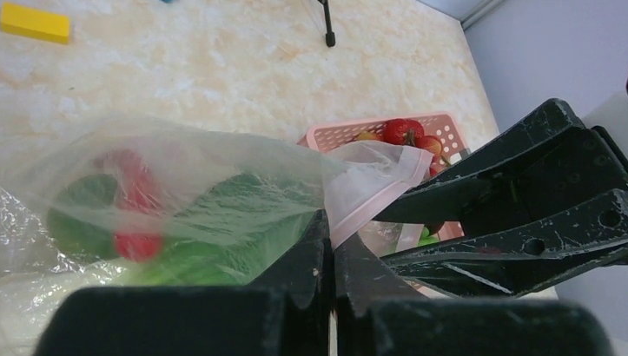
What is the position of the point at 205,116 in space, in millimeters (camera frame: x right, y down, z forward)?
(-124, -70, 435)

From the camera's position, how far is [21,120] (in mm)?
335

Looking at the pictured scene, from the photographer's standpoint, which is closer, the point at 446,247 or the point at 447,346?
the point at 447,346

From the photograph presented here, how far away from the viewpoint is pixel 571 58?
756mm

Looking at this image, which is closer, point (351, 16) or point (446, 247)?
point (446, 247)

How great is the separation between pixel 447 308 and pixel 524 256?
0.17m

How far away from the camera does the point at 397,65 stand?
0.69m

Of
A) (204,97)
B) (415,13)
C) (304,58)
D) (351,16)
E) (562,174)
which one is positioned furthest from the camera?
(415,13)

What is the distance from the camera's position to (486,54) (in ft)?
3.01

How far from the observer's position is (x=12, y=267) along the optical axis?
11.67 inches

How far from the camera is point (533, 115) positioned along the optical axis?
193 millimetres

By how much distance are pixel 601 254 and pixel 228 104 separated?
1.302ft

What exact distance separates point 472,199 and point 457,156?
498mm

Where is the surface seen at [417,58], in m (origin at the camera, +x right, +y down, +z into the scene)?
(0.208, -0.240, 0.740)

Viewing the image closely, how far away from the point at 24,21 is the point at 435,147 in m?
0.48

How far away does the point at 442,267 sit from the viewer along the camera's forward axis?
7.77 inches

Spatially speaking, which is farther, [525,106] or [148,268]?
[525,106]

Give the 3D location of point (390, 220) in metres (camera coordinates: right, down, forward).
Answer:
(0.046, 0.026, 0.226)

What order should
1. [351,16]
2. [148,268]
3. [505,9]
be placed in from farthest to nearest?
[505,9]
[351,16]
[148,268]

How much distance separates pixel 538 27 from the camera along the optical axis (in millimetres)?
814

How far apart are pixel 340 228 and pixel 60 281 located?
10.73 inches

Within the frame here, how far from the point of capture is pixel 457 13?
93.2 centimetres

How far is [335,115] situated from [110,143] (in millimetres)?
303
